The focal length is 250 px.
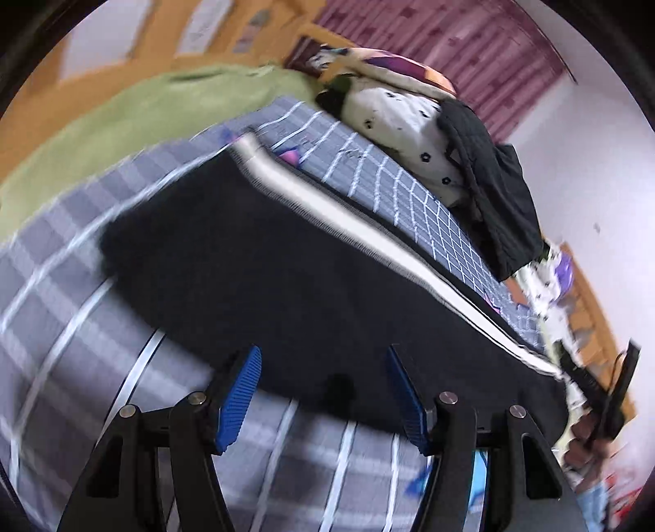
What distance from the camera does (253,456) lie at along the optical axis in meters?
0.099

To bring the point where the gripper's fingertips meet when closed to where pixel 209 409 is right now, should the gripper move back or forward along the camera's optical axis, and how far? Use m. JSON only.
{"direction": "back", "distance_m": 0.062}

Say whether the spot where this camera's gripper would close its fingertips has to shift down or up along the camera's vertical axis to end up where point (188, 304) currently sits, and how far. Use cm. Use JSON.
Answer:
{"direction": "up", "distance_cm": 2.4}

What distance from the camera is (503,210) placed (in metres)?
0.507

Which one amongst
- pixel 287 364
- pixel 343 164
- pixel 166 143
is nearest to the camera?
pixel 287 364

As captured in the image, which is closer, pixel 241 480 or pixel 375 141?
pixel 241 480

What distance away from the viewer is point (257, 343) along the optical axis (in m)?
0.137

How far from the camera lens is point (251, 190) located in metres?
0.190

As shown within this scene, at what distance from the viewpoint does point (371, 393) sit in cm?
15.8

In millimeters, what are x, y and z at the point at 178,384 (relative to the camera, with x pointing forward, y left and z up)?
(100, 69, -48)

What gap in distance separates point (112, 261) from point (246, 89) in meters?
0.475

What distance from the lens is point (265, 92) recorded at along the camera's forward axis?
392 mm

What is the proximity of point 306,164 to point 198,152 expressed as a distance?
0.150 m

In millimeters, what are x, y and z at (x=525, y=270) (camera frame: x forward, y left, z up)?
(750, -787, 54)

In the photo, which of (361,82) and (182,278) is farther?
(361,82)

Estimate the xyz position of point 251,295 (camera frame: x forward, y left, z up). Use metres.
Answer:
(0.150, 0.044, -0.007)

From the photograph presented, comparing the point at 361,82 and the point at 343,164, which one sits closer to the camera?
the point at 343,164

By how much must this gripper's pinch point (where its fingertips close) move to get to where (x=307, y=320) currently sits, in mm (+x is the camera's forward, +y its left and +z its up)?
(31, 10, 12)

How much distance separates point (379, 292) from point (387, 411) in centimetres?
10.1

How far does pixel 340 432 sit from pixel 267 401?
48mm

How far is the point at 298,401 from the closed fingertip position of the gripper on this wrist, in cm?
3.4

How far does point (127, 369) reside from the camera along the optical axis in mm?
87

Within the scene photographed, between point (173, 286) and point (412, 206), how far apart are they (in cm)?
45.1

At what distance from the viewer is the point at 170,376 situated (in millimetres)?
100

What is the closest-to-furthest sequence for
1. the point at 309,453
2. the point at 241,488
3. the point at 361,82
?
the point at 241,488
the point at 309,453
the point at 361,82

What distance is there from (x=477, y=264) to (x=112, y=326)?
0.643 metres

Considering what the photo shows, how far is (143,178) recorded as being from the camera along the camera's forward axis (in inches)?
5.87
